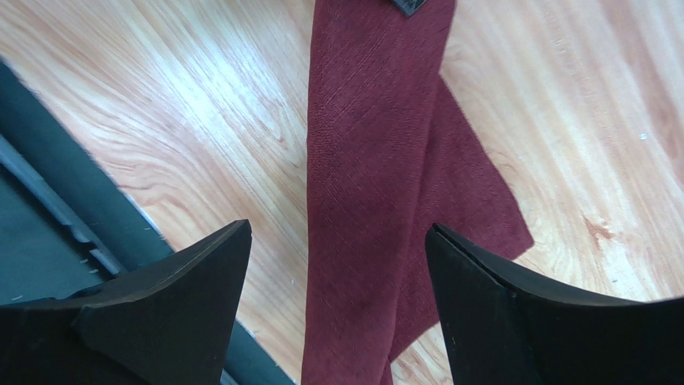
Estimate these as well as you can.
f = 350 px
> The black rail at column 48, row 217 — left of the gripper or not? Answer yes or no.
yes
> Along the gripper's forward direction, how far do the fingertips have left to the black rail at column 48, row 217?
19 millimeters ahead.
